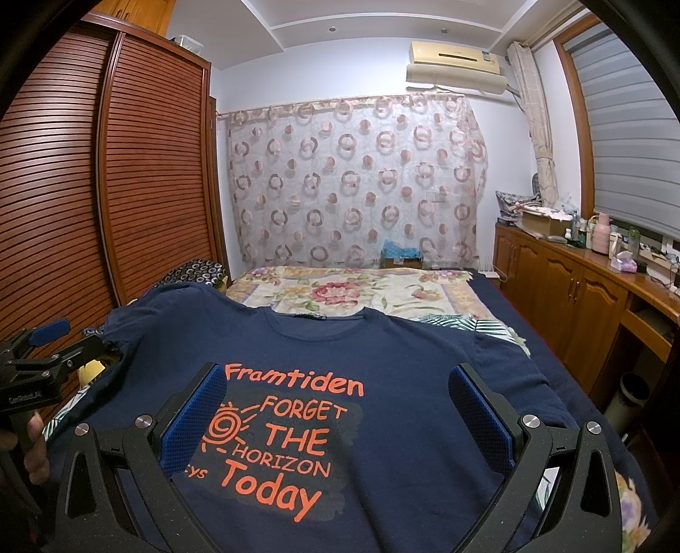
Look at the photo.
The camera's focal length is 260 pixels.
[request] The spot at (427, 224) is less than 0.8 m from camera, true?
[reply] nope
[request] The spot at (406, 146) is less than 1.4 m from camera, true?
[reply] nope
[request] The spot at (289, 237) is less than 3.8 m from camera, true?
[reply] yep
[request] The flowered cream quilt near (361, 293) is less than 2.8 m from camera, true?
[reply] yep
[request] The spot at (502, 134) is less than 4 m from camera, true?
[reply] yep
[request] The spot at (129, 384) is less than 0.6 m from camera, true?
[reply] yep
